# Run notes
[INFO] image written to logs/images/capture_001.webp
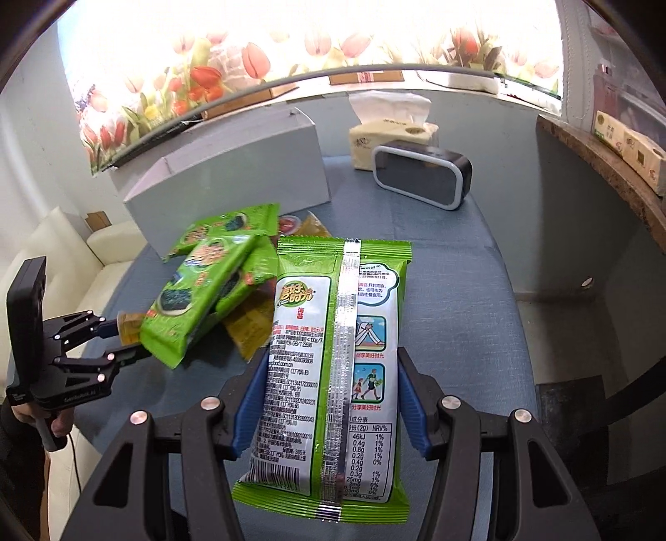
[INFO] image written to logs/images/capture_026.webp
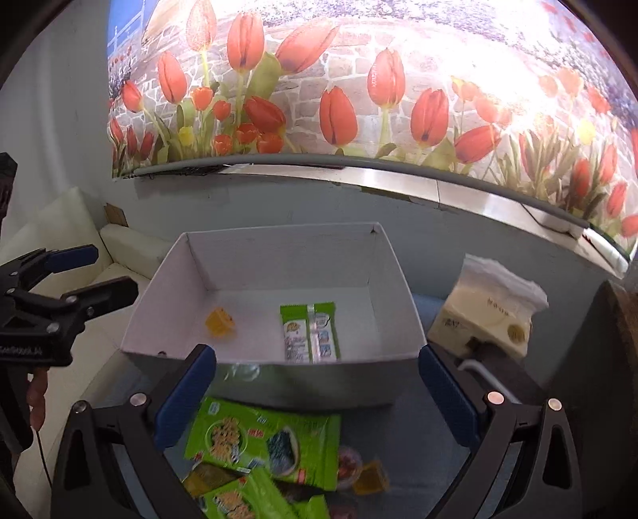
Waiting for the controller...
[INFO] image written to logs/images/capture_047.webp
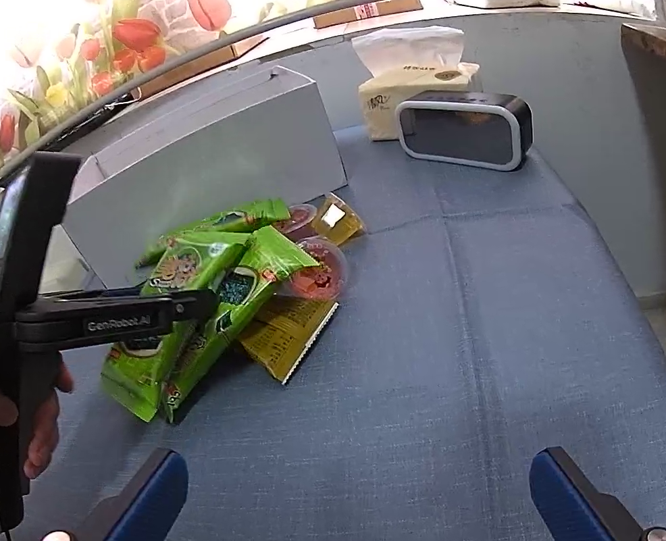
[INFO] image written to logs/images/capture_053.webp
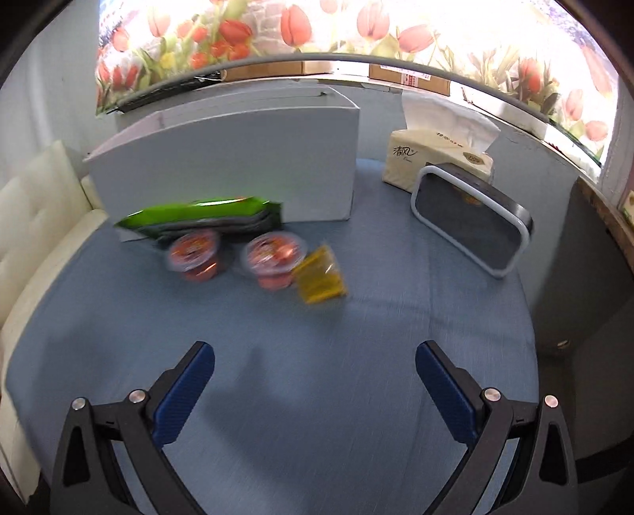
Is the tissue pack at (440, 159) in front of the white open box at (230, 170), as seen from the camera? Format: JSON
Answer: {"value": false}
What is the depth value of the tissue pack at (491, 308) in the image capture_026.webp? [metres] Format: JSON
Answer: {"value_m": 0.246}
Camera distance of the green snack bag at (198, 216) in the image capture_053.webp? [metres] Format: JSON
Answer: {"value_m": 0.173}
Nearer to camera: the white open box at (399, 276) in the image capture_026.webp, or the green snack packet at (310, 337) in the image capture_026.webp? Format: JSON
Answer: {"value": "white open box"}
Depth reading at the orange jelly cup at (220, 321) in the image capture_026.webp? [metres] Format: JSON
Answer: {"value_m": 0.317}
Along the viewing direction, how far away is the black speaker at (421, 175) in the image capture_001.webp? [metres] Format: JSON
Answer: {"value_m": 0.294}
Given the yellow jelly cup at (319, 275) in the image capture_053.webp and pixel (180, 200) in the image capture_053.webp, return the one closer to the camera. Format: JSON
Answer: {"value": "yellow jelly cup at (319, 275) in the image capture_053.webp"}
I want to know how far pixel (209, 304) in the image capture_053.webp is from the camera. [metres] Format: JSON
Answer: {"value_m": 0.182}
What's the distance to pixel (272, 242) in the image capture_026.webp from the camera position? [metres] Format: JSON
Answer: {"value_m": 0.337}
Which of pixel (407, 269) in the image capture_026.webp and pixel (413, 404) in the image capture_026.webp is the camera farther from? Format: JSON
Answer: {"value": "pixel (407, 269) in the image capture_026.webp"}
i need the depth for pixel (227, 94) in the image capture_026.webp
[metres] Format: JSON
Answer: {"value_m": 0.337}
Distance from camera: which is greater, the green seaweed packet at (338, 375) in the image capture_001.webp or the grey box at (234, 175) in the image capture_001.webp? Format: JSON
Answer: {"value": "grey box"}
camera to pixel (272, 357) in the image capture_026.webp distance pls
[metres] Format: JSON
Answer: {"value_m": 0.302}
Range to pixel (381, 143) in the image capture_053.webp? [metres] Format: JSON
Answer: {"value_m": 0.423}
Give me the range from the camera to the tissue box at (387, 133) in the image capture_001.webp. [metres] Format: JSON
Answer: {"value_m": 0.331}
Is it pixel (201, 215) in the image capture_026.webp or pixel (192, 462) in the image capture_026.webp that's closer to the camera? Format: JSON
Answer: {"value": "pixel (192, 462) in the image capture_026.webp"}
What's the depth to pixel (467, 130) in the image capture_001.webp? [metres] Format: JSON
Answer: {"value_m": 0.440}
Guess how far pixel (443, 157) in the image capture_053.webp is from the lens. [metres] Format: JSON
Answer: {"value_m": 0.231}
